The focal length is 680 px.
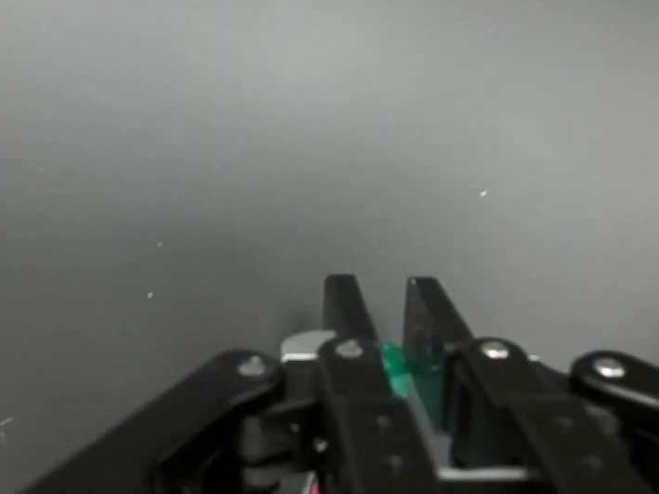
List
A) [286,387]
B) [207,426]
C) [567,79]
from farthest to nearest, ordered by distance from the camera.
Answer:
[567,79], [286,387], [207,426]

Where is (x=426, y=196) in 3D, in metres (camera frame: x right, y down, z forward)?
(0.031, -0.016, 0.223)

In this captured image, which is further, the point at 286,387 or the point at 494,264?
the point at 494,264

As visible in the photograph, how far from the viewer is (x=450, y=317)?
0.147 m

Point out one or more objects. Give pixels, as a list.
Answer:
- marker (395, 369)

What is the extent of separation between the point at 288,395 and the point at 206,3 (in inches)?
5.59

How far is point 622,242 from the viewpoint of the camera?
0.231 metres

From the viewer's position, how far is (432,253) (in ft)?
0.733

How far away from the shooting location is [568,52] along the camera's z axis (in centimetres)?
22.8

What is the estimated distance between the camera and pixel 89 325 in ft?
0.692

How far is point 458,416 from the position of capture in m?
0.136

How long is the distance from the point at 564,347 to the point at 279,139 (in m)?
0.114

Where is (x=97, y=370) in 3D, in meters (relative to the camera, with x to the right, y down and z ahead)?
(-0.074, 0.039, 0.212)

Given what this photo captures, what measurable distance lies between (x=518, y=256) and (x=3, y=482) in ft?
0.590

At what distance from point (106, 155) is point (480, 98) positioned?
12.1 centimetres

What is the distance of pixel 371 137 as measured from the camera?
22.1cm

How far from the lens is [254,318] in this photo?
0.217 metres

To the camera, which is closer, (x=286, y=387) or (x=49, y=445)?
(x=286, y=387)
